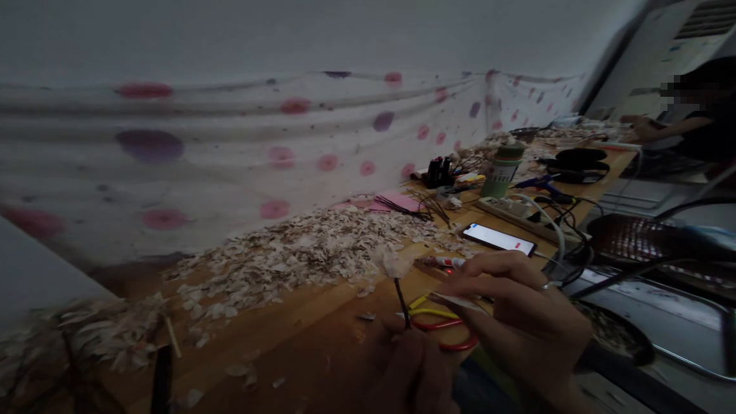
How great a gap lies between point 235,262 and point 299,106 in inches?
21.71

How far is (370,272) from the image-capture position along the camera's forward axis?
1.481ft

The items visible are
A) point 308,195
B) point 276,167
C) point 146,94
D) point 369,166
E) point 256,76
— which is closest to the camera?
point 146,94

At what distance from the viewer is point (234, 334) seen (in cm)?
33.7

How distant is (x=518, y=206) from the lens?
0.594 m

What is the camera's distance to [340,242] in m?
0.512

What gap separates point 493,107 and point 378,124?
0.794 m

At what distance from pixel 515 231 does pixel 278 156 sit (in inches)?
27.17

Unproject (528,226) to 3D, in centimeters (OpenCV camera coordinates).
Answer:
(42.9, 7.1, 56.5)

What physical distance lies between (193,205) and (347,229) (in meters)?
0.397

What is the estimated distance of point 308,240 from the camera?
51.9cm

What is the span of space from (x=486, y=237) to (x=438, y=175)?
404 mm

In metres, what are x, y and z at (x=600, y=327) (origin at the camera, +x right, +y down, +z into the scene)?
(0.804, 0.553, 0.736)

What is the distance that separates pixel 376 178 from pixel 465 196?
35.6 centimetres

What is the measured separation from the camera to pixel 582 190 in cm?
82.7

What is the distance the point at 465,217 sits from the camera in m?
0.639

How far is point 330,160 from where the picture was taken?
2.116 ft

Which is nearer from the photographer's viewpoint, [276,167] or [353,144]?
[276,167]

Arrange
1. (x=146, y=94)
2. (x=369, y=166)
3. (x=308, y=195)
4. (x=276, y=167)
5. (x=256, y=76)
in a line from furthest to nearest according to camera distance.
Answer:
(x=369, y=166) > (x=308, y=195) > (x=276, y=167) > (x=256, y=76) > (x=146, y=94)

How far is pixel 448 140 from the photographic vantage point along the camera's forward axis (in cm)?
102.8

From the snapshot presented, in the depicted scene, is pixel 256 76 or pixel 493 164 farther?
pixel 493 164

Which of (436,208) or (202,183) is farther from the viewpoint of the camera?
(436,208)

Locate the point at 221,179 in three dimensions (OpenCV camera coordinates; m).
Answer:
(-0.362, -0.089, 0.481)
